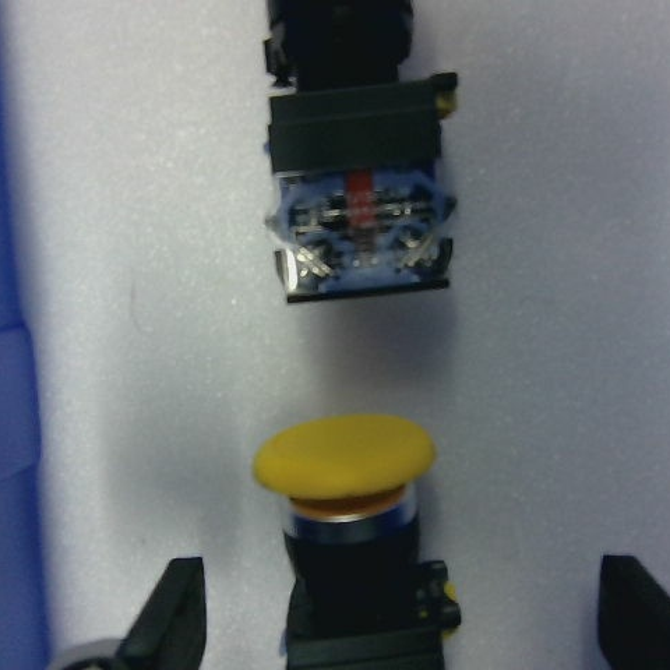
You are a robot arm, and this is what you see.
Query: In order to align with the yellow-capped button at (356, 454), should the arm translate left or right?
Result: left
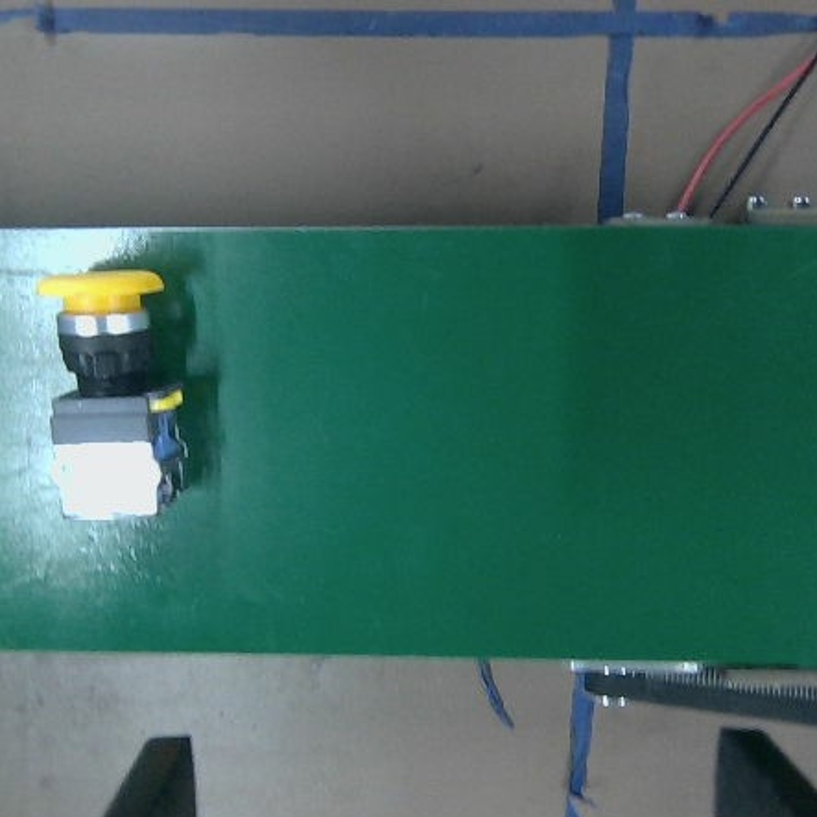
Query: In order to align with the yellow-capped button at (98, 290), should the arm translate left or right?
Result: left
